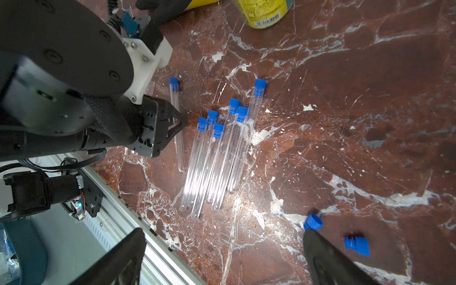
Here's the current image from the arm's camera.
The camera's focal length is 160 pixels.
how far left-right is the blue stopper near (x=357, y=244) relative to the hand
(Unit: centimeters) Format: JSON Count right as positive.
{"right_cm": 14.7}
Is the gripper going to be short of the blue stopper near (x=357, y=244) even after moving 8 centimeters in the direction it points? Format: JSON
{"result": false}
